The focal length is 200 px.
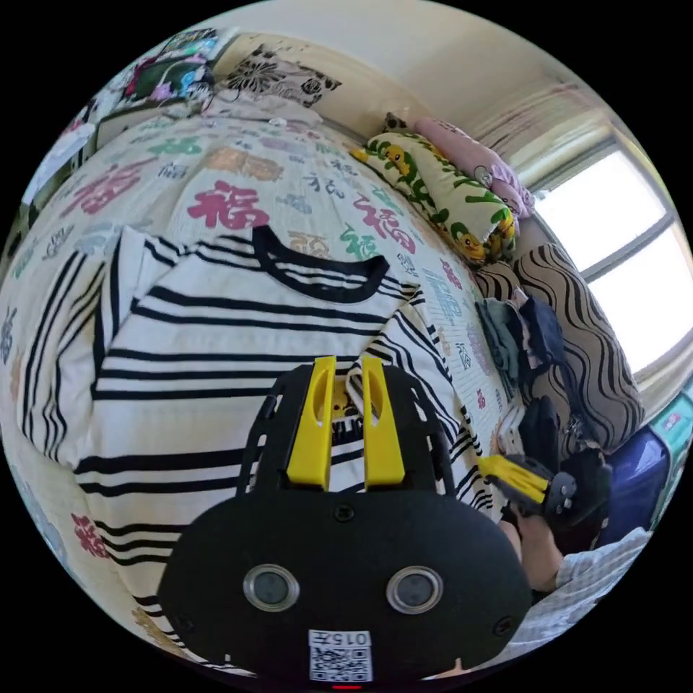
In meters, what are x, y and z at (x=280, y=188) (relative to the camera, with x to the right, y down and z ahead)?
(-0.132, -0.318, 0.302)

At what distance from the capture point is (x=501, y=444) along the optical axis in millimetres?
399

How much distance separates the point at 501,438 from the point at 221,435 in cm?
57.7

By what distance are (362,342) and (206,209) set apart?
0.294m

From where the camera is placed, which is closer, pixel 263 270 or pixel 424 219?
pixel 263 270

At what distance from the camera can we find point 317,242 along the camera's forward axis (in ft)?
0.952

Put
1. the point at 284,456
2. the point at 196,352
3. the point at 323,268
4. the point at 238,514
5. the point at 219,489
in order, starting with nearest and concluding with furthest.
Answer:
the point at 238,514 < the point at 284,456 < the point at 219,489 < the point at 196,352 < the point at 323,268

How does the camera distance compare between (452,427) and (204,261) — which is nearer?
(204,261)

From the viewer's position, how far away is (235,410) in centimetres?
15.7

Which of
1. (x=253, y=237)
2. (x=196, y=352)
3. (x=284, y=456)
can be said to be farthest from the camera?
(x=253, y=237)

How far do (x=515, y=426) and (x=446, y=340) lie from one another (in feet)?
1.017

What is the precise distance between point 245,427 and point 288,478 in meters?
0.118

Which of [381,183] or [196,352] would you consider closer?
[196,352]

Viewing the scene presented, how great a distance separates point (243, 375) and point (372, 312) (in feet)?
0.632

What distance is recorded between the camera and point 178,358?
0.469 feet

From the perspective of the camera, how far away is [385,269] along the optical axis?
32.5cm

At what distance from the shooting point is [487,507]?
28.4cm

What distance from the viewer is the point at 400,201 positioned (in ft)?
2.226

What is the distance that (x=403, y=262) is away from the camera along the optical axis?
16.64 inches

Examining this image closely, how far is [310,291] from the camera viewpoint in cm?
24.3

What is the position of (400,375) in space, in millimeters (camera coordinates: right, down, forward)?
(27, 12, 103)

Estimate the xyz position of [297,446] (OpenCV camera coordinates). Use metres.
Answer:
(-0.019, 0.035, 0.070)

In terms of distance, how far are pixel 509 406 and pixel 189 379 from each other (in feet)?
2.659
